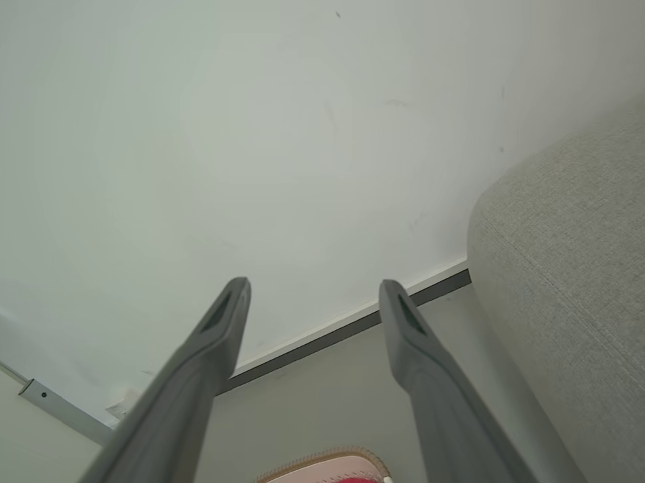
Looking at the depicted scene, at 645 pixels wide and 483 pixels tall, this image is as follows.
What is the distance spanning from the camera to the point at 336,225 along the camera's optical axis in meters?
0.69

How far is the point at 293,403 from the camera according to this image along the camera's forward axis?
763 mm

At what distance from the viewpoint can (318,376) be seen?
791 millimetres

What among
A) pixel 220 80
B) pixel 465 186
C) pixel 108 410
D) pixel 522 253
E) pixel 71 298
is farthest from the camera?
pixel 108 410

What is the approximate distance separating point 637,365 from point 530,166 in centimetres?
25.2

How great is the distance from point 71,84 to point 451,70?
2.133ft

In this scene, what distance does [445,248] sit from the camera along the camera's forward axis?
716 millimetres

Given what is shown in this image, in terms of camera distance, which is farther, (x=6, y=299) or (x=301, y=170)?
(x=6, y=299)

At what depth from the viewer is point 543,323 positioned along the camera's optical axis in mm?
269

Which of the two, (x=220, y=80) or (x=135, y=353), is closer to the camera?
(x=220, y=80)

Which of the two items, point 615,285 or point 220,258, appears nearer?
point 615,285

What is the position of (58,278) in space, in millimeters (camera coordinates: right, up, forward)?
(-635, -88, 754)

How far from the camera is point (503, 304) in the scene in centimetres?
33.8

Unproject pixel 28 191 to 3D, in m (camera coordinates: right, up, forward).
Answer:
(-0.609, 0.105, 0.655)

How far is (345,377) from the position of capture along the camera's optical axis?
2.426 feet

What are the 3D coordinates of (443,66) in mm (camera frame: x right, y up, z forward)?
(198, 288, 555)

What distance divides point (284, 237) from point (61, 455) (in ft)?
2.56

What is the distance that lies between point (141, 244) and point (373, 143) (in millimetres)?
534

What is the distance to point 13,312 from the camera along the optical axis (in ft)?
2.63

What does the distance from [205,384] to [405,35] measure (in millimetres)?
607

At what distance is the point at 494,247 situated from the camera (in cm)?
35.4

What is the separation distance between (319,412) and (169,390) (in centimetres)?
72.7

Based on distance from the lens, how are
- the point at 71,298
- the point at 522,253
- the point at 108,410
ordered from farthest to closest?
the point at 108,410, the point at 71,298, the point at 522,253
